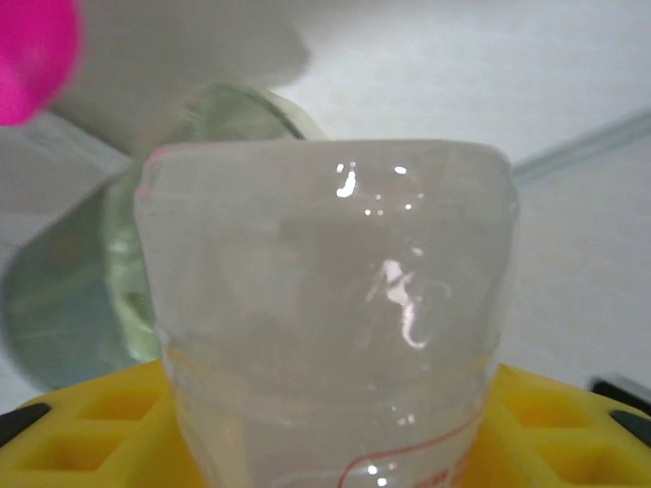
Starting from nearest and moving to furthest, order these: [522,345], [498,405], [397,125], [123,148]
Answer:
[498,405]
[123,148]
[397,125]
[522,345]

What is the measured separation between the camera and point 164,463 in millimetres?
58

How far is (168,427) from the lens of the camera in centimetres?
6.0

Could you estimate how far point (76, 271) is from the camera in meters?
0.34

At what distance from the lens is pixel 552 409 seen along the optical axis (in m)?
0.07

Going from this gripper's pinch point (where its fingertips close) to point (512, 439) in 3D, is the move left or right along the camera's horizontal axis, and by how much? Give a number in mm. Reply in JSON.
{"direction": "right", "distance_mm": 26}

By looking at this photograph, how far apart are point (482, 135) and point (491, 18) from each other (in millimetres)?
239

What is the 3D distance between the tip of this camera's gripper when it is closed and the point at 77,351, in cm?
34.1

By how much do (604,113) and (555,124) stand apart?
0.09 metres

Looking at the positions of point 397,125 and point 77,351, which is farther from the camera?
point 397,125

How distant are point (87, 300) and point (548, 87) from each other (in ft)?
2.31

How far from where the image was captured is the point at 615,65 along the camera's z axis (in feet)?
2.03

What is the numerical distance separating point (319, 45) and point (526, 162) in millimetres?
528

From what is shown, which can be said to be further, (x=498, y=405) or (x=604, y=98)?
(x=604, y=98)

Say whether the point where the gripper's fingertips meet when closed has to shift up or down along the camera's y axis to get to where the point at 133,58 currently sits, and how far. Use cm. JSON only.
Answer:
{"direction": "up", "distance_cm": 25.5}

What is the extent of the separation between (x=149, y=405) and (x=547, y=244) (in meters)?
0.85

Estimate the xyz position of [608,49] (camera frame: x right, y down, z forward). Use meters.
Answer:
(0.423, -0.287, 0.587)

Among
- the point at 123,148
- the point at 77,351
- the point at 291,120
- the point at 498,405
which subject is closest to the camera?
the point at 498,405

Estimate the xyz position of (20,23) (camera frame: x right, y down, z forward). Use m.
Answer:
(-0.190, -0.137, 0.248)

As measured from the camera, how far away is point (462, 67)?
22.52 inches

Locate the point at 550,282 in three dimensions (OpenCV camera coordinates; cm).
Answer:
(43.1, 7.6, 75.2)

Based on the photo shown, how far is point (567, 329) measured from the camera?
711 millimetres

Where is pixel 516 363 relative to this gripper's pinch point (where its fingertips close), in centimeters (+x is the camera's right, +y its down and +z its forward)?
(35.5, 19.5, 63.8)

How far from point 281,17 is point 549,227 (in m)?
0.64

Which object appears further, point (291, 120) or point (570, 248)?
point (570, 248)

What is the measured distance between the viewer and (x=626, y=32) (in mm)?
566

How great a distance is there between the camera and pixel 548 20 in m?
0.53
